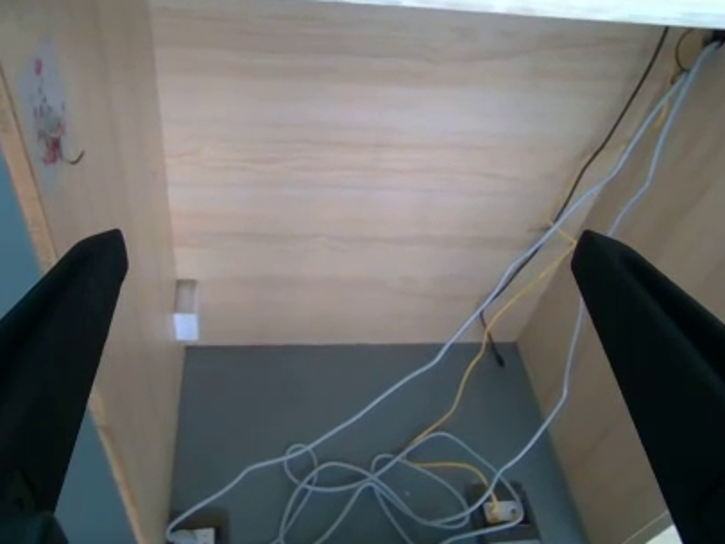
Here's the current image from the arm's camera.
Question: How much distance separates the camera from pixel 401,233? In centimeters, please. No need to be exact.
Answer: Maybe 107 cm.

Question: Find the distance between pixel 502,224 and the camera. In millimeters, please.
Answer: Its depth is about 1094 mm.

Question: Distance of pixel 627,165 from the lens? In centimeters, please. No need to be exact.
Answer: Maybe 100 cm.

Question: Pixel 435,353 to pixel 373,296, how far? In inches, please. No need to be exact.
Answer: It comes to 8 in.

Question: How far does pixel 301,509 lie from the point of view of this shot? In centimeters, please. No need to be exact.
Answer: 106 cm.

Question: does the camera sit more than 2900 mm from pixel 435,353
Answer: No.

